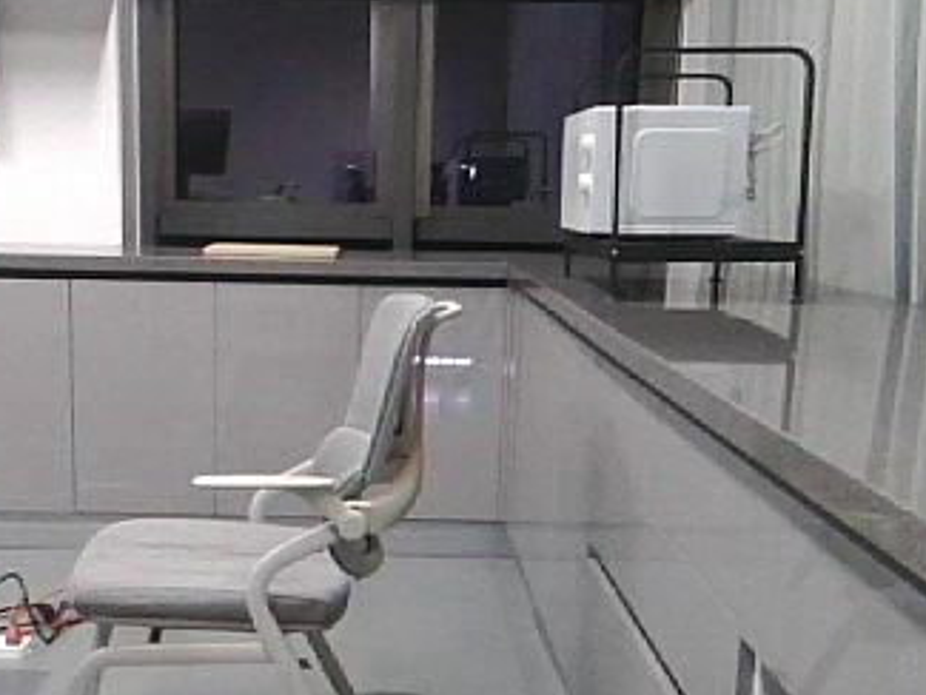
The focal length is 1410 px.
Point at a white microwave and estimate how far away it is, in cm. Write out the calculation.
Location: (676, 180)
Endpoints: (656, 106), (656, 234)
Span in pixels = 234 − 106 = 128 px
Actual span ≈ 24.0 cm
Depth = focal length × actual span ÷ span in pixels = 1410 × 24.0 ÷ 128 = 264.4 cm
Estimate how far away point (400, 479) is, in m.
2.146
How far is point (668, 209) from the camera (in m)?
2.714
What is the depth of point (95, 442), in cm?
391.8
